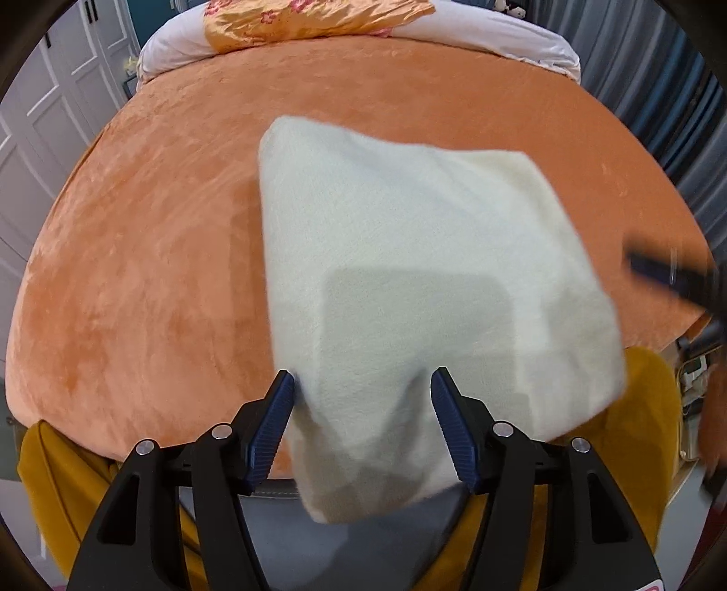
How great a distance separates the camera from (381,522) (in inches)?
6.67

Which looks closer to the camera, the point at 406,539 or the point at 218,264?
the point at 406,539

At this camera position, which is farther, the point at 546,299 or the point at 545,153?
the point at 545,153

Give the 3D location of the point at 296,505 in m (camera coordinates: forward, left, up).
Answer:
(0.171, 0.053, -0.154)

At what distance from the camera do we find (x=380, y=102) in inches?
13.58

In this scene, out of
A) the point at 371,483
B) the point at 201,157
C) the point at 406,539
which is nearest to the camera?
the point at 371,483

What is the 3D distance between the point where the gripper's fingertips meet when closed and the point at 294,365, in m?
0.03

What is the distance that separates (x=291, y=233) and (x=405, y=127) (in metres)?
0.27

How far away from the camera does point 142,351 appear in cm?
18.8

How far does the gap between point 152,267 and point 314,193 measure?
19.7 cm

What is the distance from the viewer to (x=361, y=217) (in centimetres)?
15.3

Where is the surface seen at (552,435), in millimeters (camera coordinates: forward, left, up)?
(135, -118, -83)

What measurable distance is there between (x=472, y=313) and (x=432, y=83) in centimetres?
49.0

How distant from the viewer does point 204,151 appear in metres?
0.30

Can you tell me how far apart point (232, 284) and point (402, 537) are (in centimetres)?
24.9

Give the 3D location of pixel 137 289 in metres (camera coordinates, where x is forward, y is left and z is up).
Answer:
(0.211, 0.226, 0.014)

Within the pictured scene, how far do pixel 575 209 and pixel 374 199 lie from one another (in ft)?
0.95

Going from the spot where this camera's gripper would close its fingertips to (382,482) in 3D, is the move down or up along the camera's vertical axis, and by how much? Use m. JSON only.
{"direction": "down", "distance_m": 0.051}

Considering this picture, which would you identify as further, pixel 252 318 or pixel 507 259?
pixel 252 318

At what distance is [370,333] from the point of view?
134 millimetres

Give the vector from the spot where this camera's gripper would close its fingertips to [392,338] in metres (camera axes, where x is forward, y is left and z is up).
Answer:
(0.004, -0.013, 0.018)

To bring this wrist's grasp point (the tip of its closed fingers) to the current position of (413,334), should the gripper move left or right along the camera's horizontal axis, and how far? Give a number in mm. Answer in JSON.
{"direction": "right", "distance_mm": 24}

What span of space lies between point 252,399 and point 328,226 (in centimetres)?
12.8

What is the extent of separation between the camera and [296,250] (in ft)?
0.49

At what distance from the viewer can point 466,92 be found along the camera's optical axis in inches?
15.25

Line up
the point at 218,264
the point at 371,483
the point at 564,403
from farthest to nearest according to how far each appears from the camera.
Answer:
the point at 218,264 → the point at 564,403 → the point at 371,483

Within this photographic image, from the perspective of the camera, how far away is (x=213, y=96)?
1.270ft
